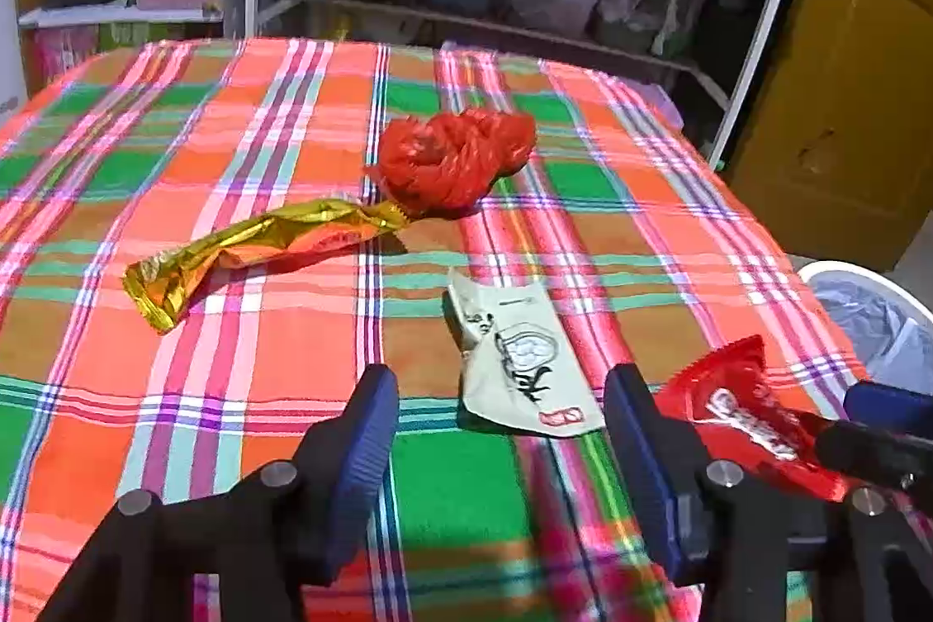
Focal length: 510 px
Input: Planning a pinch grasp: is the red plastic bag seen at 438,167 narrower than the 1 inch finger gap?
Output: no
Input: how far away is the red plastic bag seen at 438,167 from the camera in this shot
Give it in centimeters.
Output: Depth: 24.7 centimeters.
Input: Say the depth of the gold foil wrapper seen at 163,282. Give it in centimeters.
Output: Its depth is about 17.2 centimeters.
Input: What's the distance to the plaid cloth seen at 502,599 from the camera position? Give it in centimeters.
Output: 12.5 centimeters from the camera.
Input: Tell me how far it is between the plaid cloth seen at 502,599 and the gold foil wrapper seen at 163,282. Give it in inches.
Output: Around 6.8 inches.
